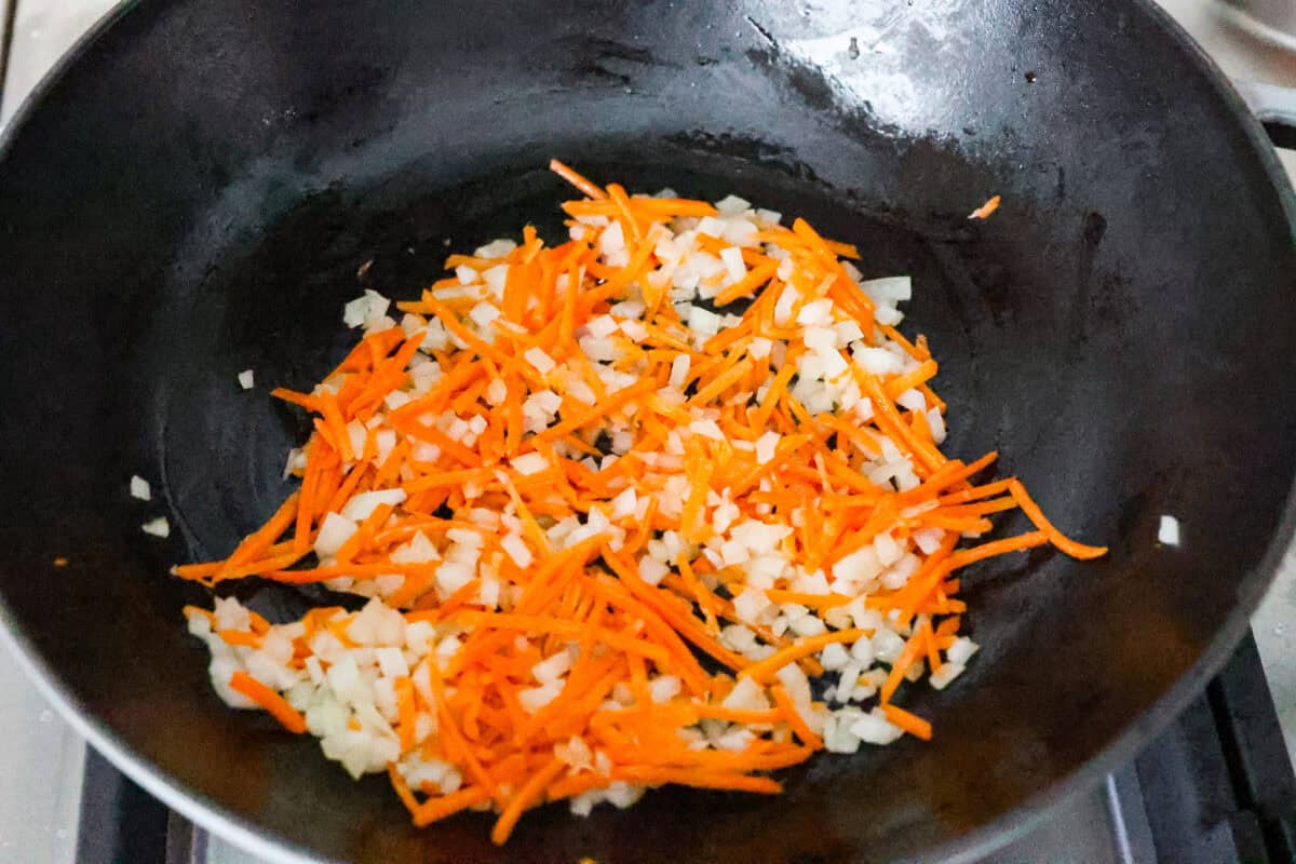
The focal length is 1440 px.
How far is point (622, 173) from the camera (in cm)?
44.3
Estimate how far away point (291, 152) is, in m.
0.42
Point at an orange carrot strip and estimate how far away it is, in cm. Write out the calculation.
Pixel: (798, 653)
Edges: (739, 674), (866, 631)
Size in pixels = sqrt((866 - 739)**2 + (674 - 631)**2) = 134 px
True size ~ 3.2 cm
Depth = focal length * true size / size in pixels = 1440 * 3.2 / 134 = 34.4 cm
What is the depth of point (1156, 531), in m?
0.34
